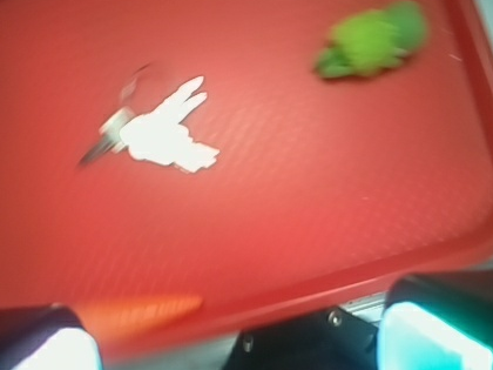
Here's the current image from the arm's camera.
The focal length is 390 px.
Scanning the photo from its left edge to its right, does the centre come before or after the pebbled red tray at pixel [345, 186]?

Before.

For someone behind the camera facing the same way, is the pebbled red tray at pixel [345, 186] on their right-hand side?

Yes.

